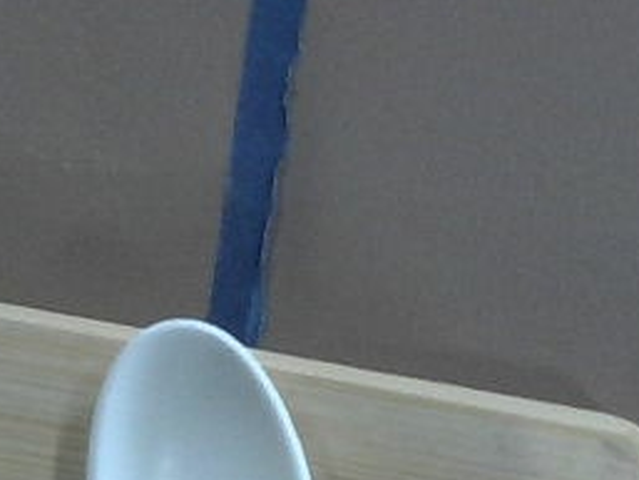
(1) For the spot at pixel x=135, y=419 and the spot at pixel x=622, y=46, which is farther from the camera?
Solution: spot at pixel x=622, y=46
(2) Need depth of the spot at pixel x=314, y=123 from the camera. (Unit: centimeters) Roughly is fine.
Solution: 20
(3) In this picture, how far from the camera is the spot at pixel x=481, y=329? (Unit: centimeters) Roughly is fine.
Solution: 20
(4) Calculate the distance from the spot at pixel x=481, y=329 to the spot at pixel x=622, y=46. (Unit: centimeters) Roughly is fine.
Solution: 6
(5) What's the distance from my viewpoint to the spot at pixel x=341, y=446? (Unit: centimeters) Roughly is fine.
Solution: 18
